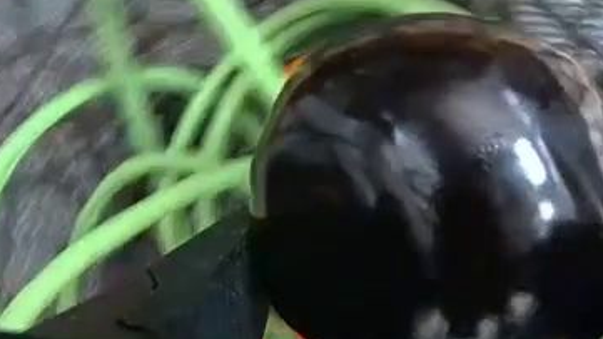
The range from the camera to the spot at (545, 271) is 7 centimeters.
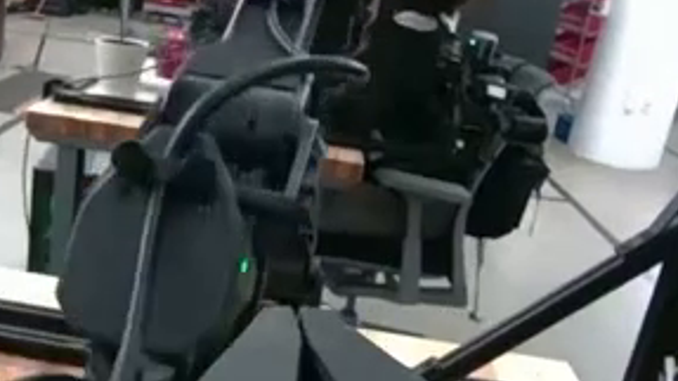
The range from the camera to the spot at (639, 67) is 518 centimeters.
